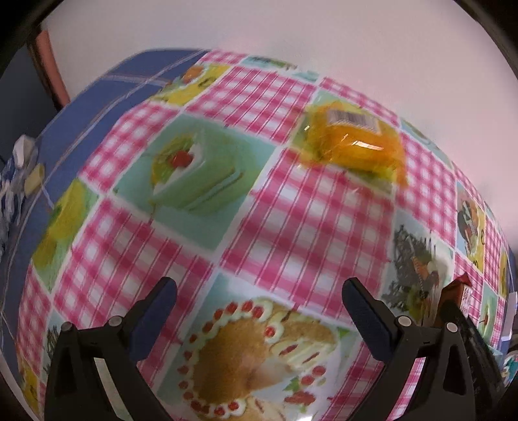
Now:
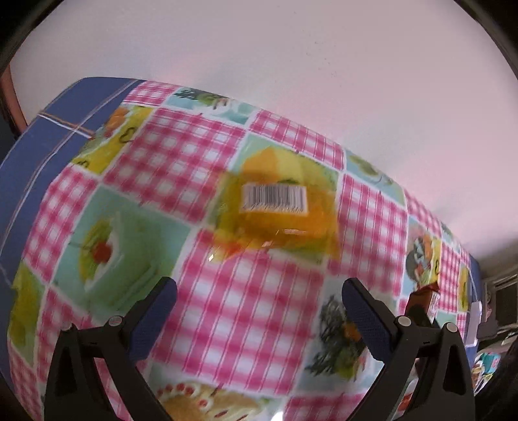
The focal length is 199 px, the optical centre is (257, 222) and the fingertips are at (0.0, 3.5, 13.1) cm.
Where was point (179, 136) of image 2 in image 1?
[258, 85]
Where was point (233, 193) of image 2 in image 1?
[314, 121]
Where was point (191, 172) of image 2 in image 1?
[272, 109]
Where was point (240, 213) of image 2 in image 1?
[327, 126]
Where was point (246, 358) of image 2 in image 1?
[327, 272]
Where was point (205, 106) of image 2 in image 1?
[279, 67]
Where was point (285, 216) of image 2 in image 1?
[364, 133]
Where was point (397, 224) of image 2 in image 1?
[447, 182]
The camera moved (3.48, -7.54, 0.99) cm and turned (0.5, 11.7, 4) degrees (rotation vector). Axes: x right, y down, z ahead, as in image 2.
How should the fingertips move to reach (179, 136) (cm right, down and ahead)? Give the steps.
Same point in image 1: (258, 85)
Lens distortion: too large to triangulate
Estimated depth: about 19.9 cm
Right of the camera: about -8.9 cm
Down from the camera: about -9.7 cm
Offset = (right, down, depth) - fingertips = (-8.9, -9.7, 19.9) - (0.0, 3.5, 13.1) = (-8.9, -13.2, 6.8) cm
Between the fingers? no
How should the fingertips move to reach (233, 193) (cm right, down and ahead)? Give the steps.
Same point in image 1: (314, 121)
Lens distortion: too large to triangulate
Estimated depth: about 15.6 cm
Right of the camera = (x - centre x) * depth / focal length = (233 - 257) * 15.6 / 199 = -1.9 cm
Down from the camera = (y - centre y) * depth / focal length = (193 - 222) * 15.6 / 199 = -2.3 cm
Offset = (right, down, depth) - fingertips = (-1.9, -2.3, 15.6) - (0.0, 3.5, 13.1) = (-1.9, -5.8, 2.5) cm
Between the fingers? no
